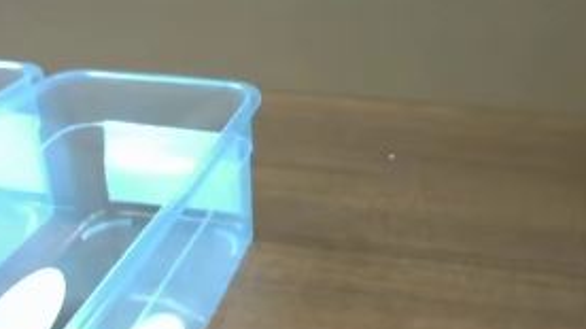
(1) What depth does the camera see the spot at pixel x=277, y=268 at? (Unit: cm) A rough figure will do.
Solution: 43
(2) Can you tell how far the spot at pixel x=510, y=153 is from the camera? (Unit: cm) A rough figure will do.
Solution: 54
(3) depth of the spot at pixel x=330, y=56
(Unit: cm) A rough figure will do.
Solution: 63
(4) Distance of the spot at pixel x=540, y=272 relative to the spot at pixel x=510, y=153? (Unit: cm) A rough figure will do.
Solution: 15
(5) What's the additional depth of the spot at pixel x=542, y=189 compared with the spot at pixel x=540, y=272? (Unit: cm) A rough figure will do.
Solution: 8
